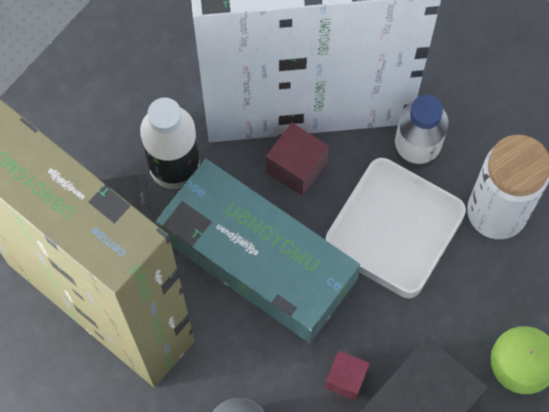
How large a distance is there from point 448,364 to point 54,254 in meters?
0.40

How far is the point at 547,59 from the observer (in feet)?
4.44

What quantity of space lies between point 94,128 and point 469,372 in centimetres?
44.7

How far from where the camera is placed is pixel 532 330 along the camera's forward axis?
1206 mm

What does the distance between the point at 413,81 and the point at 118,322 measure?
38.1cm

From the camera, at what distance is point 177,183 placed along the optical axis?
1.29 m

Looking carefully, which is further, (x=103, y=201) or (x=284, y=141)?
(x=284, y=141)

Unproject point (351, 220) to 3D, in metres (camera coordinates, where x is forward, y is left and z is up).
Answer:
(1.291, -0.076, -0.014)

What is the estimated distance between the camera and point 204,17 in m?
1.07

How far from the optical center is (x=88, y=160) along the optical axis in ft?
4.32

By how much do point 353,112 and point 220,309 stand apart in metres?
0.23

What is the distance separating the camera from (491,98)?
1.34 m

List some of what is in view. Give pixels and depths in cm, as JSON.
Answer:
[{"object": "jar", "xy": [509, 186], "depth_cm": 116.3}, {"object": "bottle", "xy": [170, 143], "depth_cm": 121.1}]

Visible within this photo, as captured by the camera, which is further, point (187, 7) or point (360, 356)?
point (187, 7)

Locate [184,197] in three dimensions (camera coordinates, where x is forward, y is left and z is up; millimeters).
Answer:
(1248, 85, 8)

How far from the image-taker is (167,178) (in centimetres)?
127.9

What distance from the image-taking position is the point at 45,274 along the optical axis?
1127mm

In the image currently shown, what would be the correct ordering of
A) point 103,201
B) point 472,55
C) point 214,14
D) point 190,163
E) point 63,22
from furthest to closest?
point 63,22 > point 472,55 > point 190,163 > point 214,14 > point 103,201
